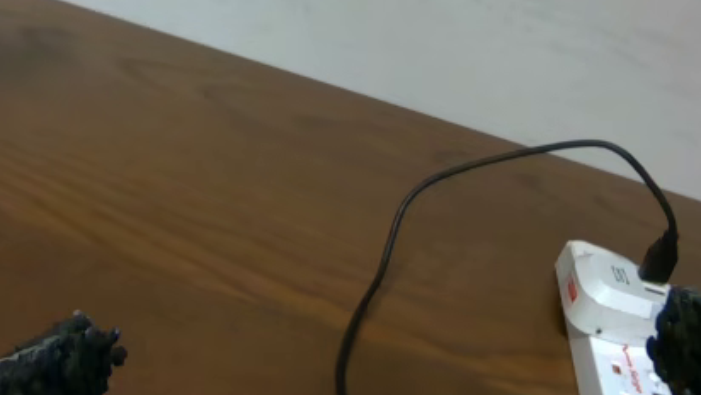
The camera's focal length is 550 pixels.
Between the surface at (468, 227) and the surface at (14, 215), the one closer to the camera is the surface at (14, 215).
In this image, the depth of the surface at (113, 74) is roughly 52.4 cm.
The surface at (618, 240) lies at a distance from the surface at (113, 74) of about 48.7 cm.
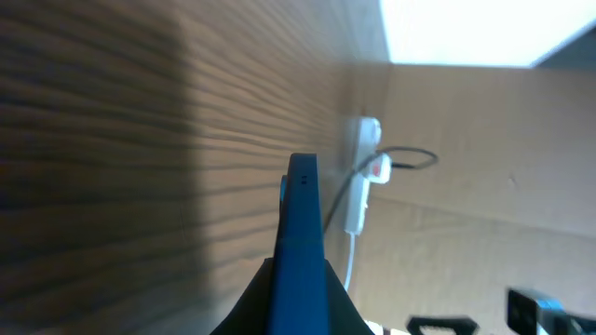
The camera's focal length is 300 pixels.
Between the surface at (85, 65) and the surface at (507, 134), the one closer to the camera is the surface at (85, 65).
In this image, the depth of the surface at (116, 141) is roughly 9.1 cm.
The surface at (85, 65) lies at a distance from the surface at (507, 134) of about 96.0 cm.
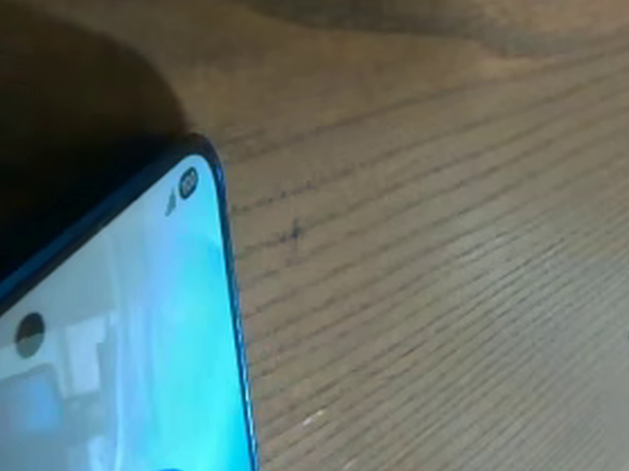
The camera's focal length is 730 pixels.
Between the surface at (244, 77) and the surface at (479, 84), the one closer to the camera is the surface at (244, 77).
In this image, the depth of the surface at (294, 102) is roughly 10.7 cm.
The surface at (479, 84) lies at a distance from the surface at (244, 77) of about 5.3 cm.
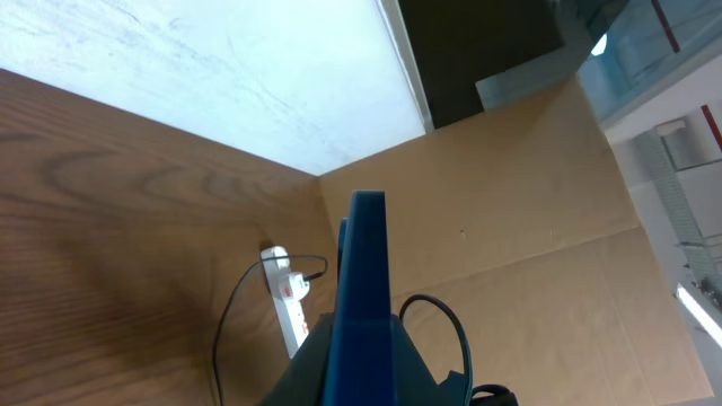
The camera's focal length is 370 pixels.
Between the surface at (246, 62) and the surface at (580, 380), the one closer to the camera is the surface at (246, 62).
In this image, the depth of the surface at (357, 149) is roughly 99.5 cm.
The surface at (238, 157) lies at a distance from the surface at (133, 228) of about 32.2 cm.
